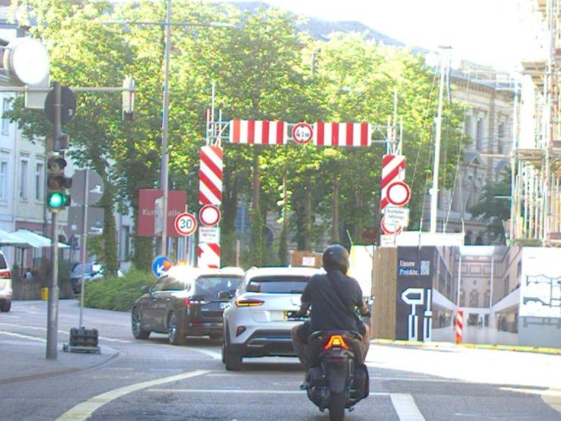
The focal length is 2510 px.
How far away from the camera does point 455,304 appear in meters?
50.9

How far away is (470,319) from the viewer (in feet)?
166

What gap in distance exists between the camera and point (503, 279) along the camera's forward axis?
49897mm

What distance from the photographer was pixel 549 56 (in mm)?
61094
